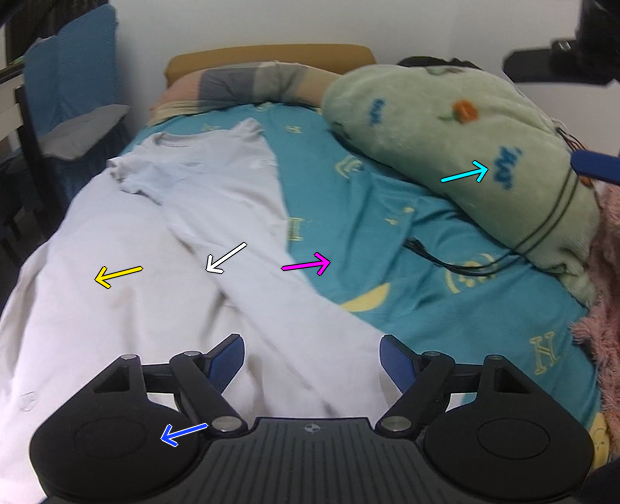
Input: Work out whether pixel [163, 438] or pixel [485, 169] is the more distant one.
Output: pixel [485, 169]
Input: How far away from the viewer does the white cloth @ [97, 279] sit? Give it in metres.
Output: 0.273
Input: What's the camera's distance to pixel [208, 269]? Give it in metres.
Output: 0.282
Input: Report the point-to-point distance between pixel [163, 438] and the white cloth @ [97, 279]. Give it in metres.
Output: 0.318
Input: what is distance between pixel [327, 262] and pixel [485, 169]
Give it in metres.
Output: 0.275
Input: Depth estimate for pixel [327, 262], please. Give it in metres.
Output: 0.322
